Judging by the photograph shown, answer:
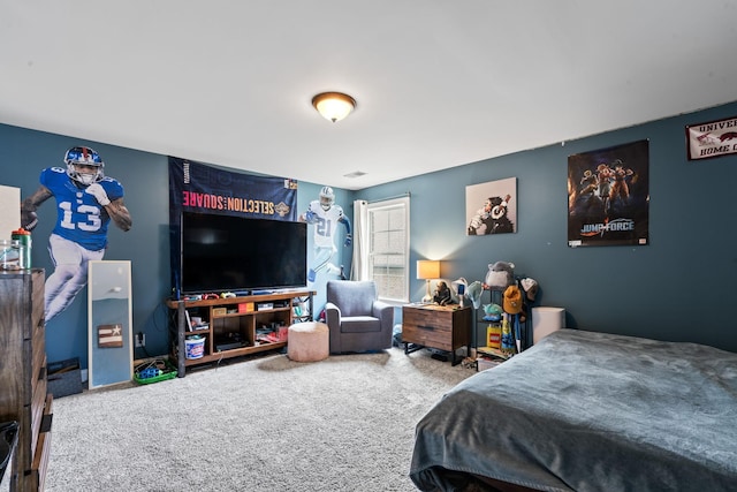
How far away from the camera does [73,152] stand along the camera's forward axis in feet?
10.7

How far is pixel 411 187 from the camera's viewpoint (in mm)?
4848

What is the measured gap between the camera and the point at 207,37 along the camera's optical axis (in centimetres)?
181

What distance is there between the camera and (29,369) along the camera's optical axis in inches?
46.4

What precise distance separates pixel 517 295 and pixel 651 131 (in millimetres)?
1814

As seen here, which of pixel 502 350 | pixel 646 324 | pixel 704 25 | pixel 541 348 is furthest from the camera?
pixel 502 350

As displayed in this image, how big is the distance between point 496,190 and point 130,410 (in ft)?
13.3

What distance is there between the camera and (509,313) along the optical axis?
3.48 m

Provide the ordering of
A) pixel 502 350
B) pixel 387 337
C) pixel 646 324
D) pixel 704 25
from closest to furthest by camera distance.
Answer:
pixel 704 25, pixel 646 324, pixel 502 350, pixel 387 337

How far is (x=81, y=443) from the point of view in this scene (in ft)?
7.15

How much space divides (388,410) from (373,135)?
7.96 ft

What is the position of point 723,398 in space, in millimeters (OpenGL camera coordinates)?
(1648, -705, -1566)

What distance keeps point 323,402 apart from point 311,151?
253 cm

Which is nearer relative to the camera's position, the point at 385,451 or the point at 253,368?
the point at 385,451

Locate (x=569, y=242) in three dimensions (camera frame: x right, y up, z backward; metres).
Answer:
(1.99, 0.03, -3.35)

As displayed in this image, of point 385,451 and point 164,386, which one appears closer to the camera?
point 385,451

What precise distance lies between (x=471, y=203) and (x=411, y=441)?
2.82m

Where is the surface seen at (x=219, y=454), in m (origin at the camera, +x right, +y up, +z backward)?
(-0.91, -1.27, -2.06)

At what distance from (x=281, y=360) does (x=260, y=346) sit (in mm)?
313

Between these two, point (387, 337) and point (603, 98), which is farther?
point (387, 337)

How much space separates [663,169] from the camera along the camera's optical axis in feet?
9.32

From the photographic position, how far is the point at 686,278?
273 centimetres

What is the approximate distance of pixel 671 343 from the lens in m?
2.51
